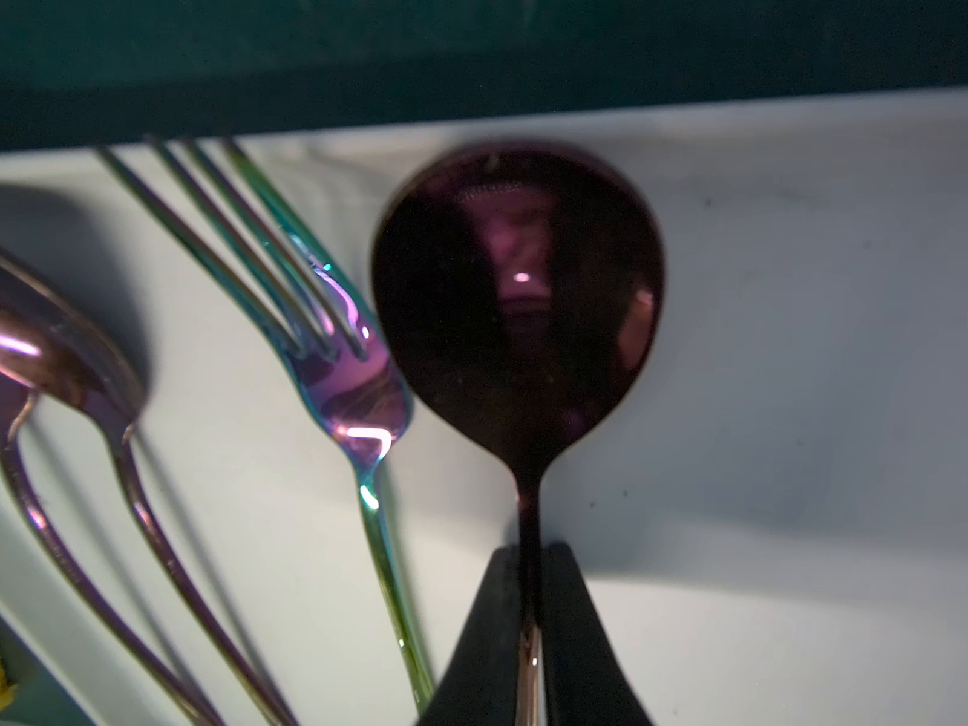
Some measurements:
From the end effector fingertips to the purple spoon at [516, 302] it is 6.5 centimetres.
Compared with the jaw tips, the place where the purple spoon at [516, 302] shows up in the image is higher.
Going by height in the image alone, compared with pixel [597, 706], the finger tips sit higher.
